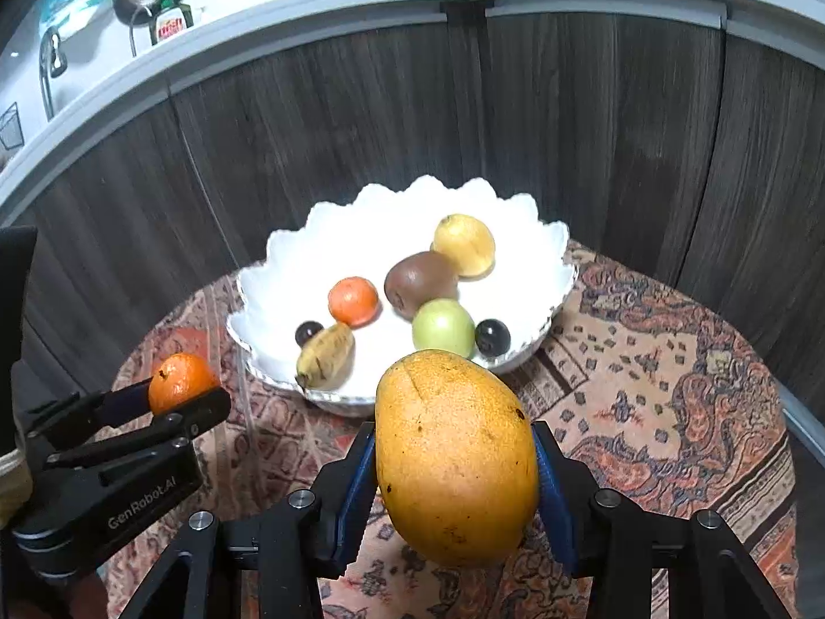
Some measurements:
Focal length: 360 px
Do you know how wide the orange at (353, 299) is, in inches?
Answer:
1.7 inches
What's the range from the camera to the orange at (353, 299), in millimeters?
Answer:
292 millimeters
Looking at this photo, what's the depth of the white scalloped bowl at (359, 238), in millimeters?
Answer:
367 millimeters
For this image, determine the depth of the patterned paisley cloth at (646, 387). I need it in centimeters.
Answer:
23.8 centimeters
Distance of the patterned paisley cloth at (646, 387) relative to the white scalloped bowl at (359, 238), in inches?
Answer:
12.3 inches
